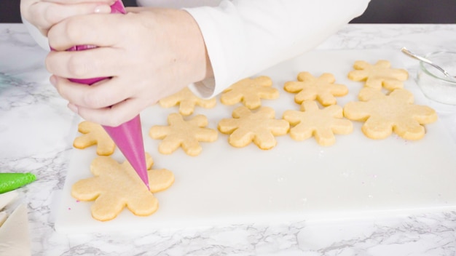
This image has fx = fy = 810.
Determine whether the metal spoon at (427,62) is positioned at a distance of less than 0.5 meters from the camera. no
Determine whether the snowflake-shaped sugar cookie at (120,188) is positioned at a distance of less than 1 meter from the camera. yes
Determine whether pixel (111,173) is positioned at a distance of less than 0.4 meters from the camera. no
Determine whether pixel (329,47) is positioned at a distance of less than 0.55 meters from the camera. no
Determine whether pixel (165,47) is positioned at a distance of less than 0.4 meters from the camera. no
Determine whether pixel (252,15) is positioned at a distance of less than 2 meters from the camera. yes
